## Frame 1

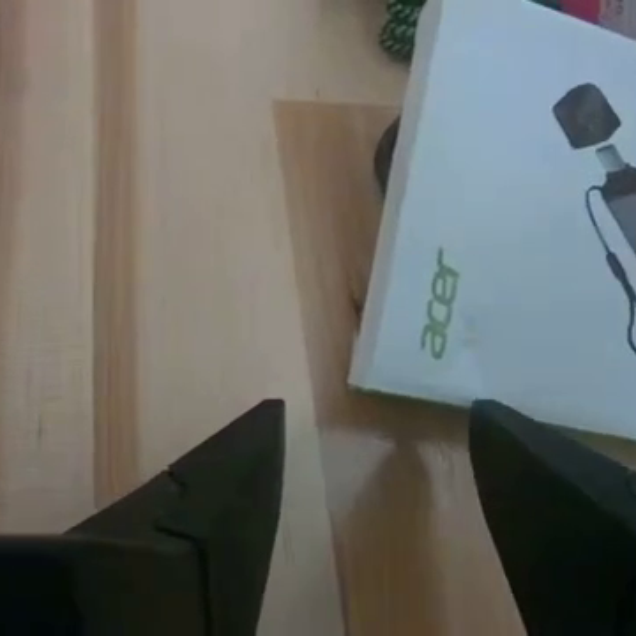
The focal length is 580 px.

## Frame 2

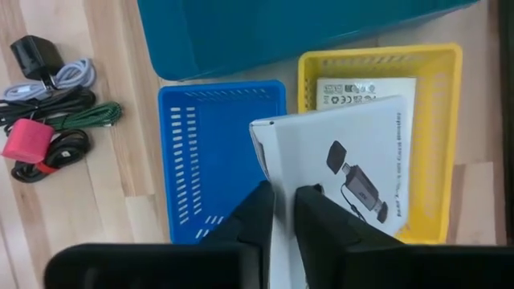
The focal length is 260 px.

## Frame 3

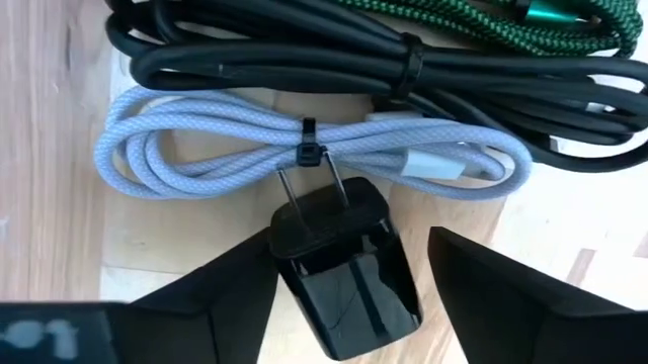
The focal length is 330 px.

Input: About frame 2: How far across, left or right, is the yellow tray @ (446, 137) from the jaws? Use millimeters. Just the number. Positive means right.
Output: 131
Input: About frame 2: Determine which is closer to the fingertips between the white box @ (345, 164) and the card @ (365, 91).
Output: white box
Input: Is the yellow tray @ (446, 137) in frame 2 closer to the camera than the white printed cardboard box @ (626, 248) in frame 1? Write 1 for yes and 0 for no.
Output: 0
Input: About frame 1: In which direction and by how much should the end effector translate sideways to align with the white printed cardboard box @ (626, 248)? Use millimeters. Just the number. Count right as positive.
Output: 51
